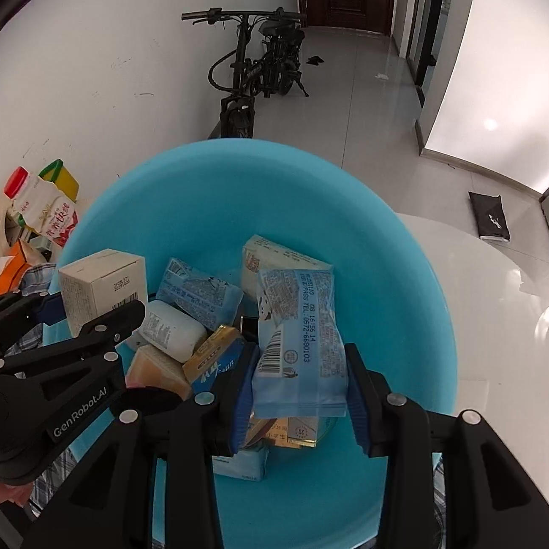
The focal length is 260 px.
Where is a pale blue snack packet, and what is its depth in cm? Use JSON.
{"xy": [301, 370], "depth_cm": 9.9}
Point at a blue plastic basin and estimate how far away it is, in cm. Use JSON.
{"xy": [193, 205], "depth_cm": 17.6}
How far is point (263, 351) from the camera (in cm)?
10.7
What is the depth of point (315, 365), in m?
0.10
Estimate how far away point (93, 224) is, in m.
0.15
